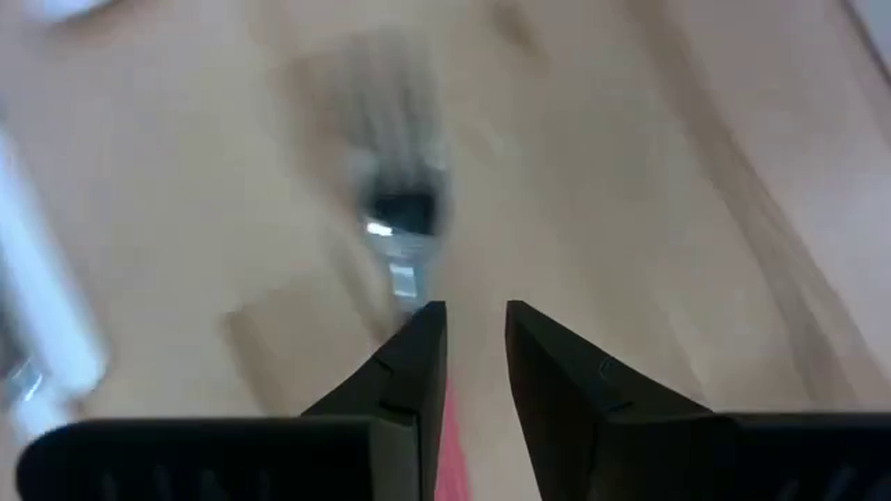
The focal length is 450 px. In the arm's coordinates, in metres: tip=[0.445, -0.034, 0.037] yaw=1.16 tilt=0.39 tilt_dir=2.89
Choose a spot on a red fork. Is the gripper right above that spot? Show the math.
Red fork: pixel (405, 237)
Going straight down, the gripper lands at: (483, 306)
Gap right in the image ≈ -0.025 m
Gap up in the image ≈ 0.022 m
Image right, in the arm's axes = (cos(yaw), sin(yaw)) = (cos(1.16), sin(1.16)) = (0.399, 0.917)
Image up, in the arm's axes = (-sin(yaw), cos(yaw)) = (-0.917, 0.399)
Move = gap right × image right + gap up × image up = -0.025 × (0.399, 0.917) + 0.022 × (-0.917, 0.399) = (-0.030, -0.014) m
New position = tip + move = (0.445, -0.034) + (-0.030, -0.014) = (0.415, -0.048) m
Distance to move = √((-0.030)² + (-0.014)²) = 0.033 m
Lined up (within 0.02 m)? 0.033 ≥ 0.02, so no
